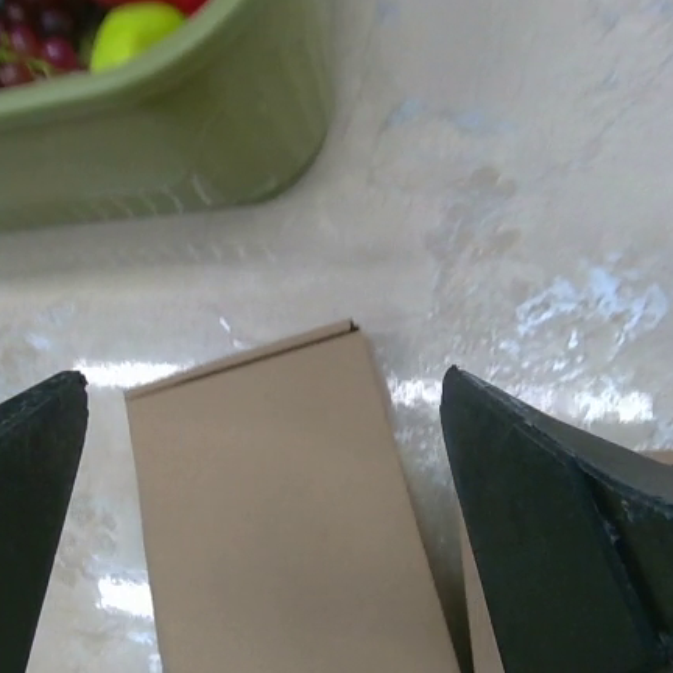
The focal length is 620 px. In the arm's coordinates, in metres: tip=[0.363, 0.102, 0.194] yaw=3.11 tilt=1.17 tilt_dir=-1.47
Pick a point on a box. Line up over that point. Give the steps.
Box: pixel (287, 560)
Where the gripper would land: (360, 430)
Gap right in the image ~ -0.036 m
Gap up in the image ~ -0.059 m
Image right, in the arm's axes = (cos(yaw), sin(yaw)) = (cos(3.11), sin(3.11)) = (-1.000, 0.032)
Image up, in the arm's axes = (-sin(yaw), cos(yaw)) = (-0.032, -1.000)
Move = gap right * image right + gap up * image up = -0.036 * (-1.000, 0.032) + (-0.059) * (-0.032, -1.000) = (0.038, 0.058) m
Target = tip + move = (0.363, 0.102) + (0.038, 0.058) = (0.401, 0.160) m
Length of the move = sqrt(0.038**2 + 0.058**2) = 0.069 m
Already lined up (within 0.02 m)? 0.069 >= 0.02, so no
